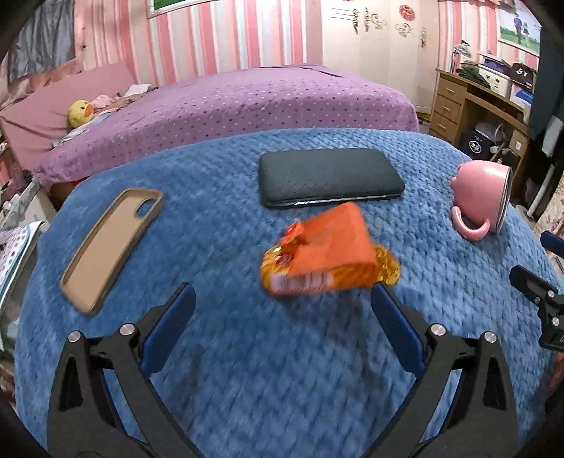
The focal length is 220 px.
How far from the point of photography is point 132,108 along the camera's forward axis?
3.211 feet

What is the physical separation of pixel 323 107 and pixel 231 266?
0.780m

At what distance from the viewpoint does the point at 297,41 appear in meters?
1.918

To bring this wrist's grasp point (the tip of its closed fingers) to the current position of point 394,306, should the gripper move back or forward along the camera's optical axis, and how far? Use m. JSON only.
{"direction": "back", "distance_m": 0.049}

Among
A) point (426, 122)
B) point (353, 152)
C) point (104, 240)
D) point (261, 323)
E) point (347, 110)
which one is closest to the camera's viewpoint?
point (261, 323)

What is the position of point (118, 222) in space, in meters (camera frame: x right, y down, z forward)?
(-0.178, -0.002, 0.189)

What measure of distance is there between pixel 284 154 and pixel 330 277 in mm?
159

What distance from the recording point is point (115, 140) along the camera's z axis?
0.664 metres

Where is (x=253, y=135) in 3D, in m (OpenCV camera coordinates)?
(-0.039, -0.125, 0.287)

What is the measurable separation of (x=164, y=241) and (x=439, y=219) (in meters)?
0.270

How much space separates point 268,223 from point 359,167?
0.118 m

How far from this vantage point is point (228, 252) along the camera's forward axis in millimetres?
168

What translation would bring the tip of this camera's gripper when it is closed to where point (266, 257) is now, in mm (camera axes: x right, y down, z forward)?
(-11, -11, 27)

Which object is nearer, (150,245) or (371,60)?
(150,245)

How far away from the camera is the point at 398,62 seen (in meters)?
1.654

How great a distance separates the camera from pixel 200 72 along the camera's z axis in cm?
201.5

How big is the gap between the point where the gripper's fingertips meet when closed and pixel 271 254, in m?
0.031

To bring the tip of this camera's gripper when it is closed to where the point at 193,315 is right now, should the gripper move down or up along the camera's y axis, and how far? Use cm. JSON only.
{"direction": "down", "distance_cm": 2.8}

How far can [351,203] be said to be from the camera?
158mm

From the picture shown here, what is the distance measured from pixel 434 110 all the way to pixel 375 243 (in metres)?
2.354

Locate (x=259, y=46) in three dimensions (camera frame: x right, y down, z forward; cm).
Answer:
(-26.0, -209.0, 192.7)

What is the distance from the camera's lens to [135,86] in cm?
174.5

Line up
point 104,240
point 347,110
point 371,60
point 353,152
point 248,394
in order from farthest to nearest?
point 371,60 → point 347,110 → point 353,152 → point 104,240 → point 248,394

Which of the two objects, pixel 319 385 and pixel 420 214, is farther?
pixel 420 214

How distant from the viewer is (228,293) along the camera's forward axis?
144 mm

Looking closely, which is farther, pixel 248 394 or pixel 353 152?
pixel 353 152

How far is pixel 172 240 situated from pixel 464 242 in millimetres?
279
